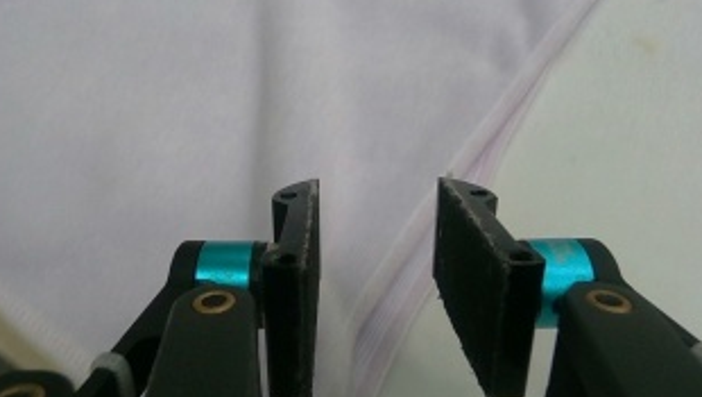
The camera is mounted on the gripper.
Q1. Is point <220, 252> less than 40 mm away from where the picture was taken?
A1. No

Q2. Is point <225, 64> nearer the camera than point <35, 196> is?
A2. No

Q3. How far does the camera sit from point <512, 325>? Use mm.
A3. Point <512, 325> is at a depth of 73 mm.

